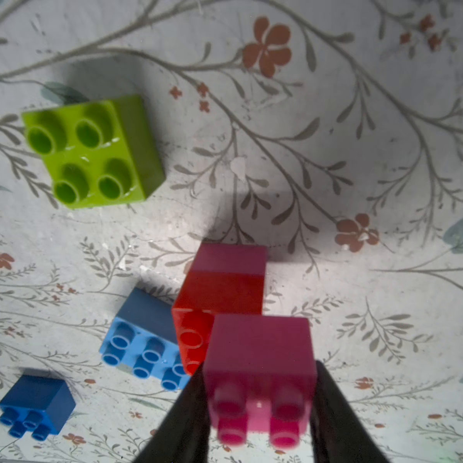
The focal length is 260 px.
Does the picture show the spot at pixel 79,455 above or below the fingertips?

below

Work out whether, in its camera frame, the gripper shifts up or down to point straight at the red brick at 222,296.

up

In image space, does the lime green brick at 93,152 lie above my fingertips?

yes

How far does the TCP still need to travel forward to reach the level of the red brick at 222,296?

approx. 15 mm

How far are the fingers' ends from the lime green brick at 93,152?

approx. 93 mm

